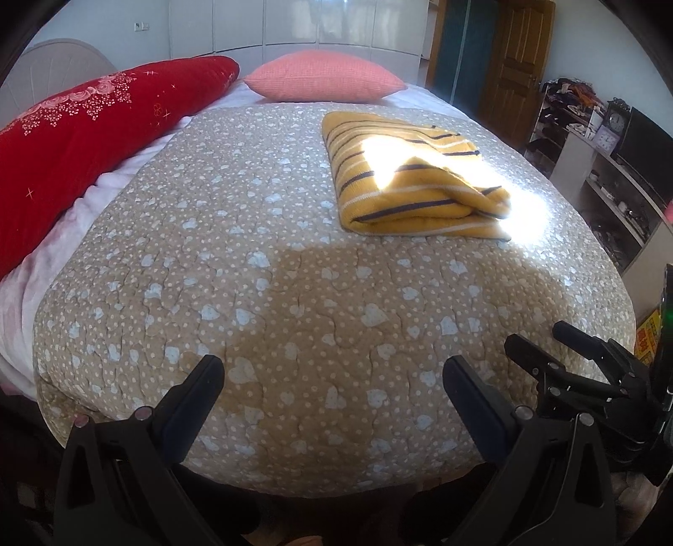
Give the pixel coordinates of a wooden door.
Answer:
(517, 62)

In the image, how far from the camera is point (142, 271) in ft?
0.61

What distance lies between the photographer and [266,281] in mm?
191

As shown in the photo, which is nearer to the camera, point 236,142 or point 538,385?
point 538,385

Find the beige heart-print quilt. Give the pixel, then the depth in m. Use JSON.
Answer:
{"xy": [293, 302], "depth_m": 0.181}

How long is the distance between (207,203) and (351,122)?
0.729ft

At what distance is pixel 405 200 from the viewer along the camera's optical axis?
8.15 inches

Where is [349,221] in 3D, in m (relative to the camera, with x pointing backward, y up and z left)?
(-0.207, 0.048, -0.013)

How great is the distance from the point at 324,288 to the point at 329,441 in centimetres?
10.7

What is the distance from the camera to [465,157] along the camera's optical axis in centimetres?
26.0

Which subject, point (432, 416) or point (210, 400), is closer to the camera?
point (210, 400)

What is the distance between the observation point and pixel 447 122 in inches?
21.58

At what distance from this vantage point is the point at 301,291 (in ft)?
0.62

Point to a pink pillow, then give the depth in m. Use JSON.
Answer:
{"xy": [324, 82], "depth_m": 0.509}

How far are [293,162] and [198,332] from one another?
260 mm

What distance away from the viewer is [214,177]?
296 millimetres

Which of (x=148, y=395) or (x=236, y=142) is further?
(x=236, y=142)

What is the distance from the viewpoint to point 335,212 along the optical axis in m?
0.25

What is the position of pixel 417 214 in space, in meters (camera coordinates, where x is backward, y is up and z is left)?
(-0.216, 0.059, -0.074)

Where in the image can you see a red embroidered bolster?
(96, 138)

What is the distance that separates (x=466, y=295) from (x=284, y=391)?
157mm
